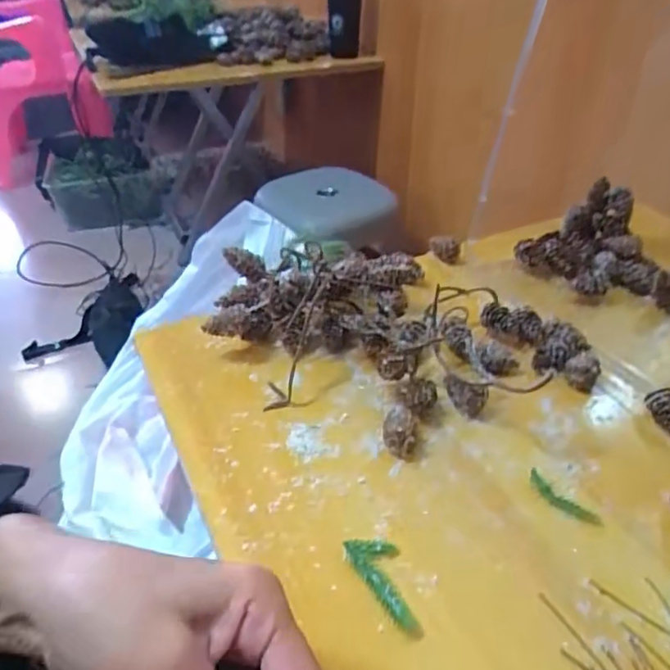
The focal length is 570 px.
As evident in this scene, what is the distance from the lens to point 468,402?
1.301 feet

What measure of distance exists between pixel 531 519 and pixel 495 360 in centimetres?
12.9

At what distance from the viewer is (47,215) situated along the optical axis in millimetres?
1718

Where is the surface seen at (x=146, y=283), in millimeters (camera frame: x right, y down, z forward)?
(-482, -131, 1463)

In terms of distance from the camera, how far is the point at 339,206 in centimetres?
123.9

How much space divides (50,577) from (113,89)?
3.932ft

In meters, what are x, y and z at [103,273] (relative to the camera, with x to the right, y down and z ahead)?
(-0.567, -0.151, 1.402)

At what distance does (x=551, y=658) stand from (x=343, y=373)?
231mm

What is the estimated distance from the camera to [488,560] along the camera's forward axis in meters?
0.321

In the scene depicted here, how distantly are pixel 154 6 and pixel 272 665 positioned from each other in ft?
5.203

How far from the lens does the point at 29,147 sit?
7.155ft

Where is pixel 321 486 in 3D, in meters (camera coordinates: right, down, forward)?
(-0.009, 0.095, 0.362)

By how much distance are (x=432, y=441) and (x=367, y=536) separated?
85 mm

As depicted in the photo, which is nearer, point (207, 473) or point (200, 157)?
point (207, 473)

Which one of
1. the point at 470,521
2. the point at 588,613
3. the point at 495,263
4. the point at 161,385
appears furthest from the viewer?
the point at 495,263

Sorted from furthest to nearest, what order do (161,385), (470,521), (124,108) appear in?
(124,108) > (161,385) > (470,521)

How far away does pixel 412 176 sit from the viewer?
1.169 m

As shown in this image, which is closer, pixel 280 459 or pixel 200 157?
pixel 280 459

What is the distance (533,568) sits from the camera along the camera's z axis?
0.316 metres

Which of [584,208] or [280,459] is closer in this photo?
[280,459]

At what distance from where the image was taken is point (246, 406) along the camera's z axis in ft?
1.349

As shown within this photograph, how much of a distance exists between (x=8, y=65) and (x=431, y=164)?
1.601 meters

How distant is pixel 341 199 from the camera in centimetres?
123.7
